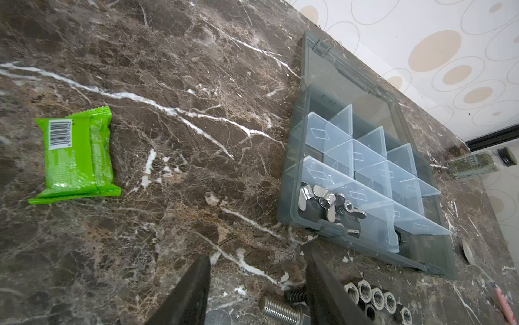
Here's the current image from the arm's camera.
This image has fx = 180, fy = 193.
**Suppose the wing nuts located at x=323, y=200 is pushed on its left side, camera view. Does it slide toward the green packet located at x=76, y=157?
[a] yes [b] no**
b

**If a line-scan sensor read this frame column by column starting from the left edge, which would it capture first, the green packet located at x=76, y=157 or the silver screw located at x=280, y=311?
[a] the green packet [b] the silver screw**
a

**Rebuilding this photo as paper cutout layers, should the green packet located at x=76, y=157 be placed behind the wing nuts located at x=323, y=200?
[a] yes [b] no**
b

**Sweeping your gaze down the frame from its upper edge, which would you notice first, the wing nuts located at x=323, y=200 or the silver screw located at x=280, y=311?
[a] the wing nuts [b] the silver screw**
a

